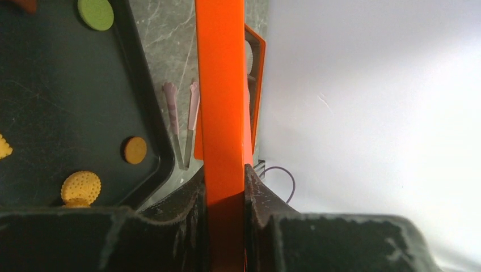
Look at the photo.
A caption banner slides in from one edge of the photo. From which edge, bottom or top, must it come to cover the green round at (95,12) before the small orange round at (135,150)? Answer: top
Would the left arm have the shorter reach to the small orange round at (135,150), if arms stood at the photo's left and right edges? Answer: yes
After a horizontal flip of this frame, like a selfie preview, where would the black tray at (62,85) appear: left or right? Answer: right
